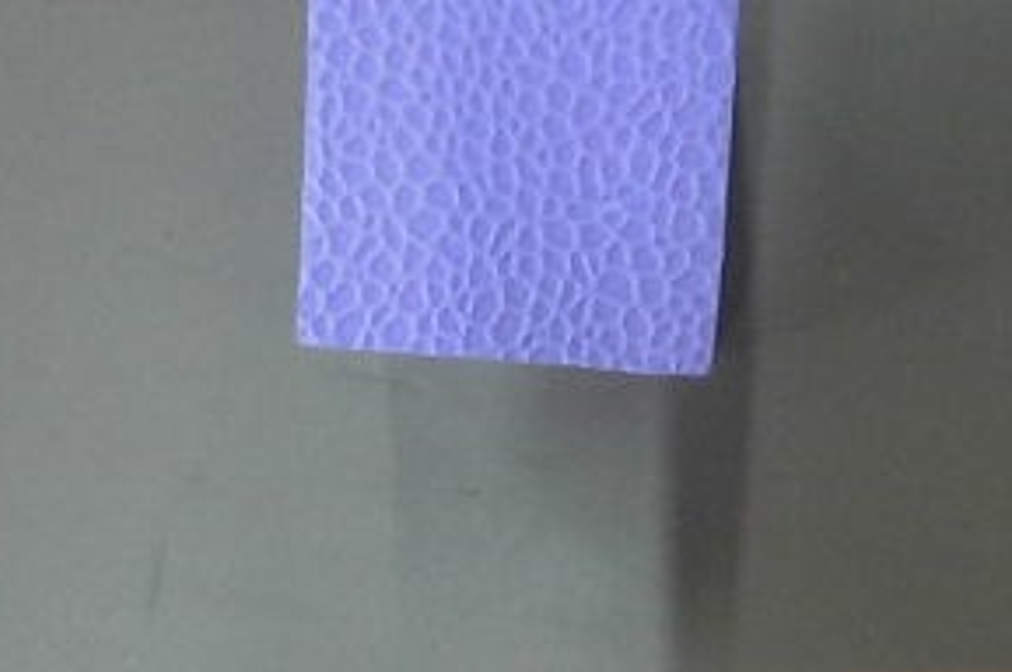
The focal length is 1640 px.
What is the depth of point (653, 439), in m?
0.296
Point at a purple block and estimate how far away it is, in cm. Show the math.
Pixel: (516, 183)
Edge pixels: (308, 136), (727, 165)
Apparent size = √((727 - 308)² + (165 - 136)²) = 420 px
Real size ≈ 5.9 cm
Distance = focal length × real size / apparent size = 1640 × 5.9 / 420 = 23.0 cm
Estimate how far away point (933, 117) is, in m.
0.291
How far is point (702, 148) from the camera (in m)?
0.229
